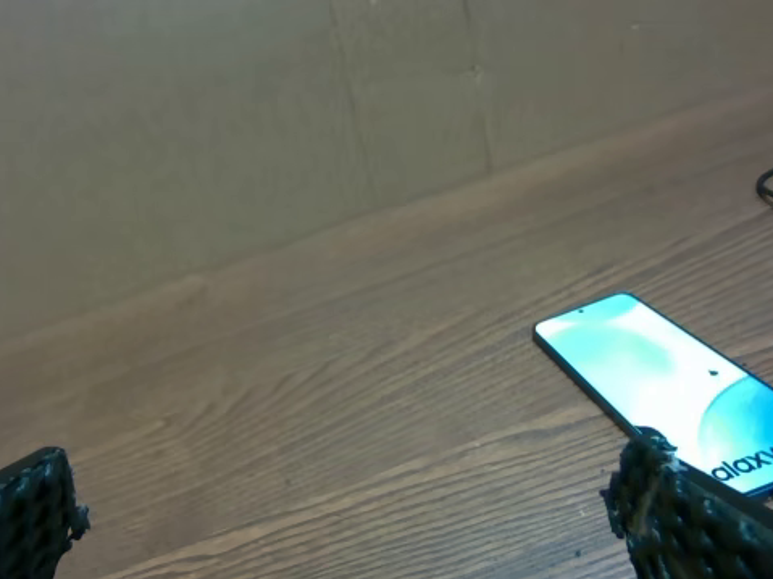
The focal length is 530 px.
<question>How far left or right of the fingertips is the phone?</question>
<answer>For the phone: 18.8 centimetres right.</answer>
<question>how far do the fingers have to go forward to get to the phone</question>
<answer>Approximately 16.6 centimetres.</answer>
